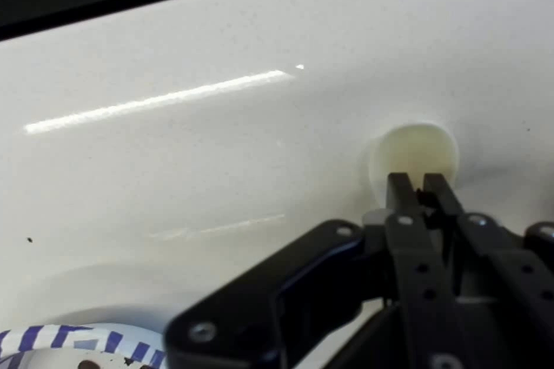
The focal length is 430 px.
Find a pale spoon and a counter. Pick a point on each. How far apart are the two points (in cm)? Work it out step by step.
Pale spoon: pixel (418, 148), depth ≈ 17.4 cm
Counter: pixel (161, 181), depth ≈ 18.8 cm
Gap in the image plane ≈ 11.0 cm
Depth gap = 18.8 - 17.4 = 1.4 cm
Distance = sqrt(gap in the image plane^2 + depth gap^2) = sqrt(11.0^2 + 1.4^2) = 11.1 cm
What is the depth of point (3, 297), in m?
0.21
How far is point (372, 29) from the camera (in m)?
0.16
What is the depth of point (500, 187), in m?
0.19
